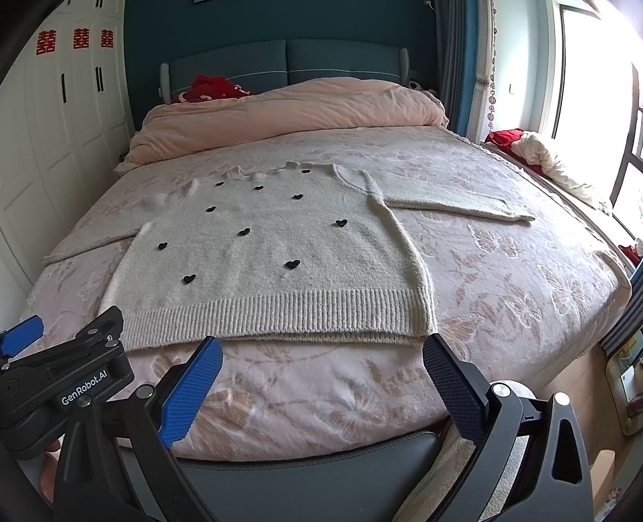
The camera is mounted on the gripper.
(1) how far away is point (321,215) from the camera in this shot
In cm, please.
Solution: 43.1 cm from the camera.
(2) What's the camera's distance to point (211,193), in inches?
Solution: Its depth is about 21.0 in.
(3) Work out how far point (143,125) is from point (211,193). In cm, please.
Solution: Estimated: 114.7 cm.
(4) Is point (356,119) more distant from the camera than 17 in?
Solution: Yes
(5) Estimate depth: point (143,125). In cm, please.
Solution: Roughly 104.3 cm from the viewpoint.
